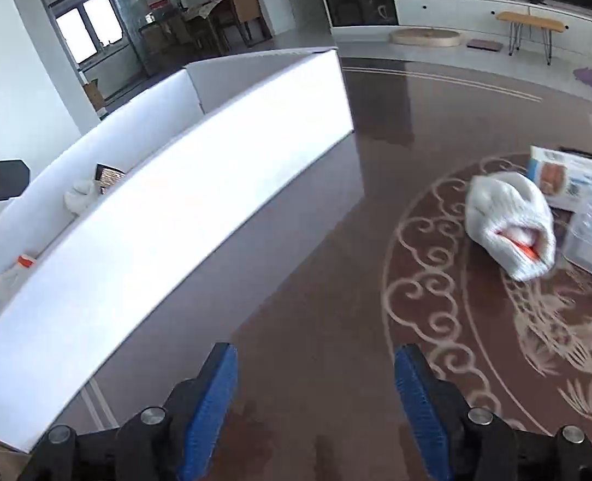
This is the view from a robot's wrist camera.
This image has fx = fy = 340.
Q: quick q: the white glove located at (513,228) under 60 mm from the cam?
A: no
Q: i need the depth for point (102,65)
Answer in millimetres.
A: 4016 mm
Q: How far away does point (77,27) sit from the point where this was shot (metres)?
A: 3.595 m
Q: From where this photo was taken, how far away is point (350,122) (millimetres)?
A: 356 mm
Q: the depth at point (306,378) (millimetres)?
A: 181 mm
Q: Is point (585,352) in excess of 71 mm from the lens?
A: yes
